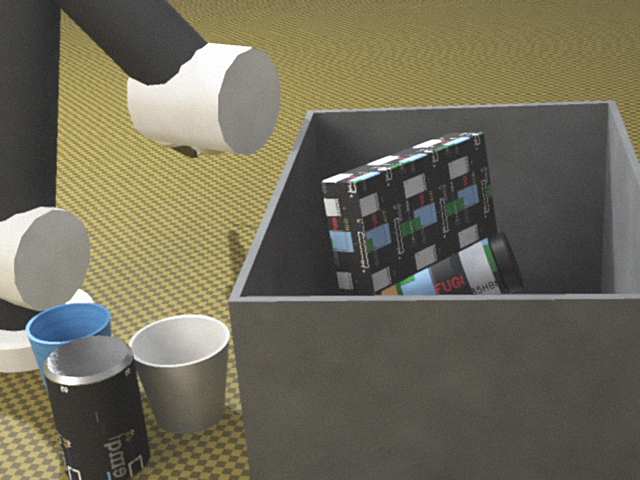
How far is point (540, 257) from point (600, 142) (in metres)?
0.14

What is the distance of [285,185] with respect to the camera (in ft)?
2.98

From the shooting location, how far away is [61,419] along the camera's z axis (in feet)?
2.89

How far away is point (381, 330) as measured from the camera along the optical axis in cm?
71.7

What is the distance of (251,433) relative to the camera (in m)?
0.77

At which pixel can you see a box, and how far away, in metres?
(409, 211), 0.870 metres

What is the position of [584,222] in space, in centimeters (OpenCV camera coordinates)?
(26.8, -1.8, 108.8)

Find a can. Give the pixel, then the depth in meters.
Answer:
(97, 409), 0.870 meters

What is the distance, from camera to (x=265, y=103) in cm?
106.0

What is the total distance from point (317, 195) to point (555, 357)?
0.43 meters

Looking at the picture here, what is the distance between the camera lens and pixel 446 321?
2.323ft

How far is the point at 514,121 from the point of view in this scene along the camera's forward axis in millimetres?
1052

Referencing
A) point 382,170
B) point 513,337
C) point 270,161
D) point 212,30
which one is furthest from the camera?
point 212,30

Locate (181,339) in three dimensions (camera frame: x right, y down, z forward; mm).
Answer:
(-130, 93, 1008)

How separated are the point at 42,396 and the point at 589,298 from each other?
57.9 cm

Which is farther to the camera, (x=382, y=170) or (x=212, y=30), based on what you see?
(x=212, y=30)

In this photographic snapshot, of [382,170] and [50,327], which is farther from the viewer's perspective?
[50,327]

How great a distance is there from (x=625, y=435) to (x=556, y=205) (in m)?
0.39

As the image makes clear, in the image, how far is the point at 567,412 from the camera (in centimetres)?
72.7
